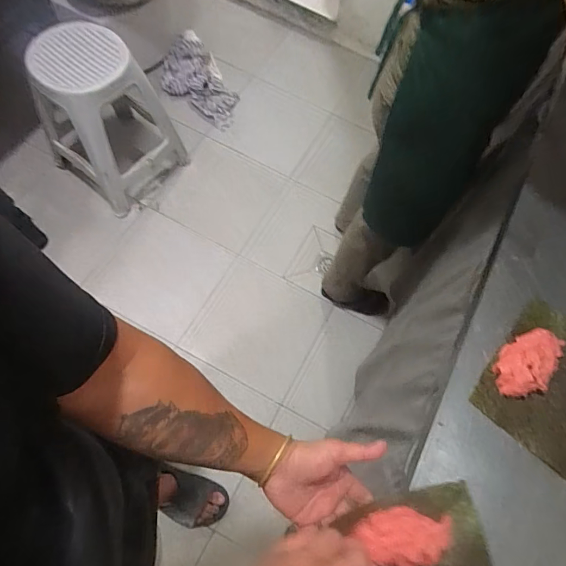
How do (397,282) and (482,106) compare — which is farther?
(397,282)

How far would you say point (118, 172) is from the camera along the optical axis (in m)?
1.348

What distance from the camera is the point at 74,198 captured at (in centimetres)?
153.7

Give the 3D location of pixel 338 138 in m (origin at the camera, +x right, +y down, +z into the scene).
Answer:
(0.233, -0.598, 1.698)

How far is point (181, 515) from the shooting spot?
43.46 inches

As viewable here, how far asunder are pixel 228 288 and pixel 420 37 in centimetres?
98.1

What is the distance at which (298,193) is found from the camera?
64.19 inches

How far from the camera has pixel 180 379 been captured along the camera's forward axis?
0.393m

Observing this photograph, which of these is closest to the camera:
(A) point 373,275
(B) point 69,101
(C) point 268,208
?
(B) point 69,101

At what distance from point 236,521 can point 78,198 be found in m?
1.237

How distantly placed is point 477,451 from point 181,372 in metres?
0.382

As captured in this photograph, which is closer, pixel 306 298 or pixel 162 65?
pixel 306 298

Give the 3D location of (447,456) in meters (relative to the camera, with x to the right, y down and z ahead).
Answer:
(0.207, 0.218, 0.495)

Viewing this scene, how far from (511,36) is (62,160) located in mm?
1439

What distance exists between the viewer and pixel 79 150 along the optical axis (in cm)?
135.8

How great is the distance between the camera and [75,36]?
1181 millimetres

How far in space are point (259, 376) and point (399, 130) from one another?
862 mm

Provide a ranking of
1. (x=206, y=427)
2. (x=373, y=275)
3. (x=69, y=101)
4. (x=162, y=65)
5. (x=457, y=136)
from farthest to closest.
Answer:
(x=162, y=65) → (x=373, y=275) → (x=69, y=101) → (x=457, y=136) → (x=206, y=427)

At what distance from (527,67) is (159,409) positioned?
27.87 inches

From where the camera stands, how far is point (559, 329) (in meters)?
0.575

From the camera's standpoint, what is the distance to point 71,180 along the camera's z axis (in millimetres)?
1528

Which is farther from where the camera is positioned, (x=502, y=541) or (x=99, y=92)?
(x=99, y=92)

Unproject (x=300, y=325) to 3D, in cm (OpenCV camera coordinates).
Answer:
(6.1, 14.6, 137.9)
